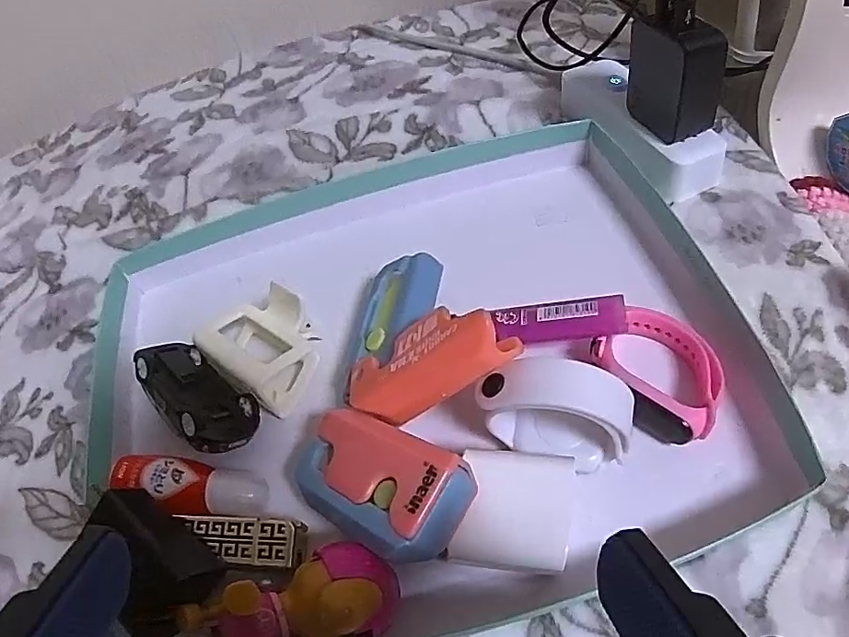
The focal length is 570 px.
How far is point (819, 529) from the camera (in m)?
0.172
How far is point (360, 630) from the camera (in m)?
0.174
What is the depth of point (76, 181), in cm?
44.0
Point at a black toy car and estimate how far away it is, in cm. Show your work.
Pixel: (181, 383)
Edge pixels: (169, 424), (215, 369)
Apparent size = sqrt((215 - 169)**2 + (424 - 369)**2) = 72 px
Real size ~ 3.2 cm
Depth = focal length * real size / apparent size = 570 * 3.2 / 72 = 25.3 cm
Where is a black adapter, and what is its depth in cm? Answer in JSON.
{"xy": [678, 53], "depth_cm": 21.8}
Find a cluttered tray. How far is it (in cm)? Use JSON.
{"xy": [550, 216], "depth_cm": 29.0}
